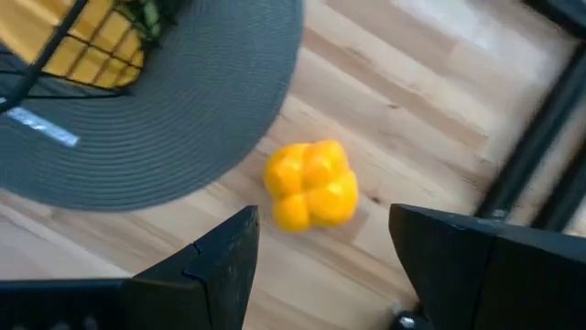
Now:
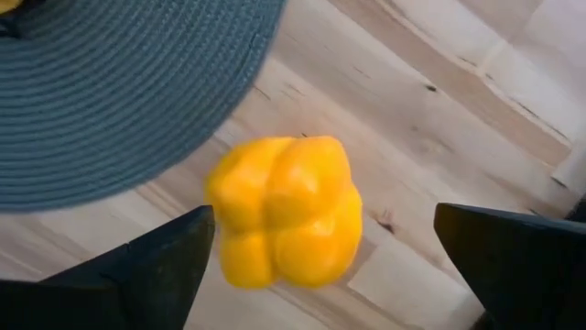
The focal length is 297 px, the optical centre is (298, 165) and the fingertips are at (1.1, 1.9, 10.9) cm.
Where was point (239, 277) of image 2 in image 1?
[290, 221]
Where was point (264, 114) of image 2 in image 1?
[288, 131]
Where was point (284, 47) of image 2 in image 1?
[297, 89]
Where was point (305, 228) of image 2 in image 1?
[326, 188]
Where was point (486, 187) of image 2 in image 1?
[436, 167]
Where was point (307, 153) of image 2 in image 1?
[323, 148]
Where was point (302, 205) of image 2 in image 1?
[323, 175]
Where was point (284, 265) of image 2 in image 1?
[316, 210]
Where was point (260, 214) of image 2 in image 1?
[300, 182]
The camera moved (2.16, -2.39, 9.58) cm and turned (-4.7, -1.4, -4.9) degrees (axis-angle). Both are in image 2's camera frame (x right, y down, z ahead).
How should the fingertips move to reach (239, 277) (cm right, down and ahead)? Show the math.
In image 1: (290, 221)
Lens distortion: small
Without the rotation = (290, 221) rotated by (4.7, 1.4, 4.9) degrees = (294, 196)
Disparity in y = 196 - 277 = -81 px
Pixels from centre = 196 - 165 = 31 px
Depth = (focal length * move down - pixels from centre * move ahead) / disparity = (297 * (-2.39) - 31 * 9.58) / (-81) = (-709.83 - 296.98) / (-81) = -1006.81 / (-81) = 12.4 cm
Right of the camera = (x - centre x) * depth / focal length = (239 - 298) * 12.4 / 297 = -2.5 cm
Down from the camera = (y - centre y) * depth / focal length = (277 - 165) * 12.4 / 297 = 4.7 cm
Offset = (right, down, depth) - fingertips = (-2.5, 4.7, 12.4) - (1.1, 1.9, 10.9) = (-3.6, 2.8, 1.5) cm
If I closed now, would that point be between the fingertips? no
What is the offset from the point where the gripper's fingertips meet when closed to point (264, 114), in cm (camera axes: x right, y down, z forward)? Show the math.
In image 1: (288, 131)
Lens distortion: small
Without the rotation = (288, 131) rotated by (4.7, 1.4, 4.9) degrees = (299, 106)
Disparity in x = 299 - 264 = 35 px
Pixels from centre = 299 - 298 = 1 px
Depth = (focal length * move right - pixels from centre * move ahead) / disparity = (297 * 2.16 - 1 * 9.58) / 35 = (641.52 - 9.58) / 35 = 631.94 / 35 = 18.1 cm
Right of the camera = (x - centre x) * depth / focal length = (264 - 298) * 18.1 / 297 = -2.1 cm
Down from the camera = (y - centre y) * depth / focal length = (114 - 165) * 18.1 / 297 = -3.1 cm
Offset = (right, down, depth) - fingertips = (-2.1, -3.1, 18.1) - (1.1, 1.9, 10.9) = (-3.2, -5.0, 7.2) cm
If I closed now, would that point be between the fingertips? no
